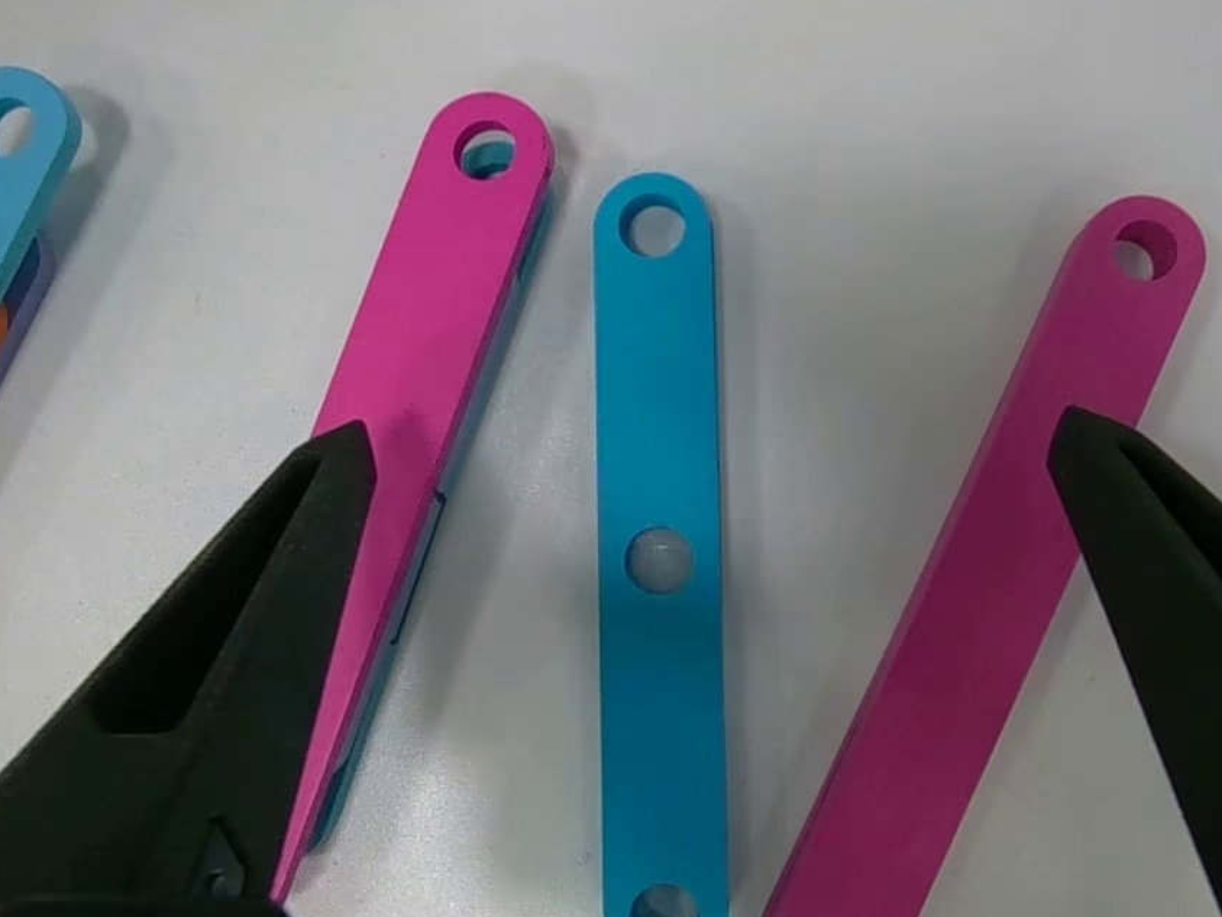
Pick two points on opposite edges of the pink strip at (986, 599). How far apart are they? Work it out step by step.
True size ≈ 1.9 cm
Endpoints: (924, 571), (1048, 627)
Size in the image = √((1048 - 924)² + (627 - 571)²) = 136 px
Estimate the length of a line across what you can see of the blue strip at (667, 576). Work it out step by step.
True size ≈ 1.8 cm
Endpoints: (599, 577), (719, 576)
Size in the image = √((719 - 599)² + (577 - 576)²) = 120 px
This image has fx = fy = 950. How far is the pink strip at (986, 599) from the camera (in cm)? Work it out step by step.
Distance from the camera = focal length × true size / size in the image = 950 × 1.9 / 136 = 13.3 cm
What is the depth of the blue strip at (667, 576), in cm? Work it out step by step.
Distance from the camera = focal length × true size / size in the image = 950 × 1.8 / 120 = 14.2 cm
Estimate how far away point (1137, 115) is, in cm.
14.7
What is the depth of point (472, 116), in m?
0.141
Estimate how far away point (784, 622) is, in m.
0.142
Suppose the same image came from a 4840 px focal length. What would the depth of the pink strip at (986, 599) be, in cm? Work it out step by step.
Distance from the camera = focal length × true size / size in the image = 4840 × 1.9 / 136 = 67.6 cm
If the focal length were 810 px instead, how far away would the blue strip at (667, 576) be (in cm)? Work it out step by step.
Distance from the camera = focal length × true size / size in the image = 810 × 1.8 / 120 = 12.2 cm
